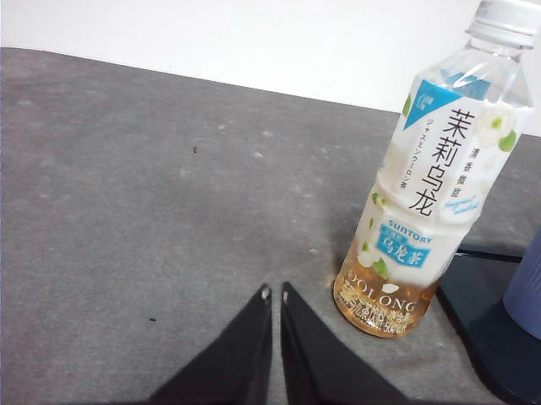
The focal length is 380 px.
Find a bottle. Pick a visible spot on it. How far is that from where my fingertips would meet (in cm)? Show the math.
Where the fingertips would meet: at (280, 295), depth ~ 12.3 cm
Bottle: at (426, 176), depth ~ 20.6 cm
Forward = object depth - fingertip depth = 20.6 - 12.3 = 8.3 cm
Right of the fingertips ~ 7.9 cm
Down from the fingertips ~ -4.4 cm
Straight-line distance = sqrt(forward**2 + right**2 + down**2) = sqrt(8.3**2 + 7.9**2 + (-4.4)**2) = 12.3 cm
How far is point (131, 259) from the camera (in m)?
0.29
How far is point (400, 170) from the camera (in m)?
0.22
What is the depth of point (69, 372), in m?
0.21
